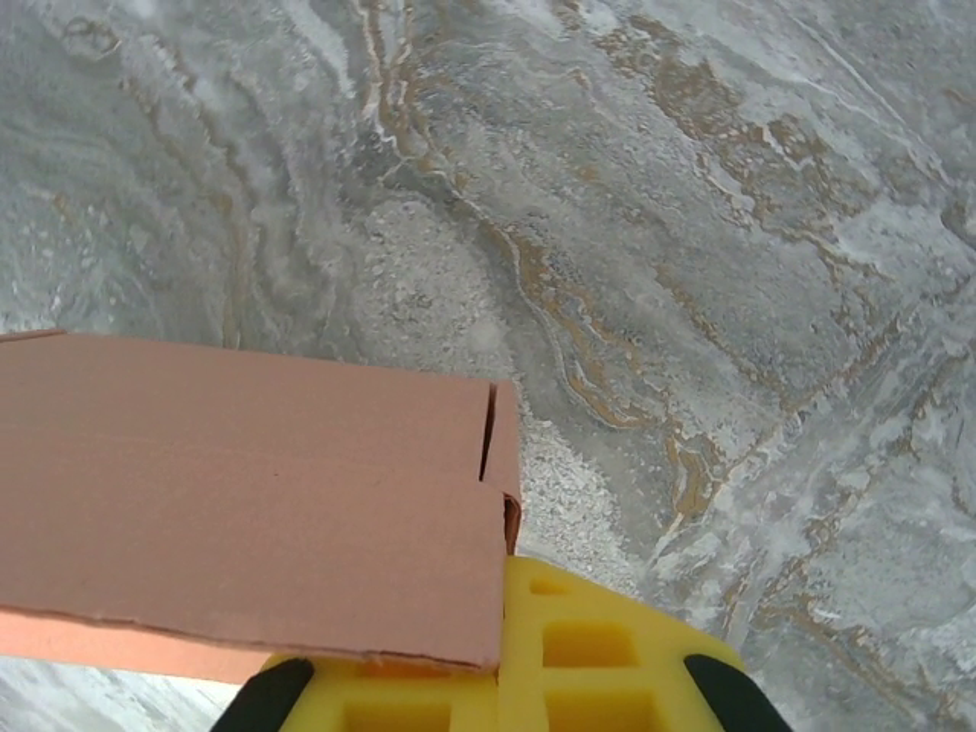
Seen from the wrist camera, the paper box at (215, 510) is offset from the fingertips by 3.9 centimeters to the left.
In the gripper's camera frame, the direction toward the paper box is up.
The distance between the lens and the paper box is 8.2 centimeters.
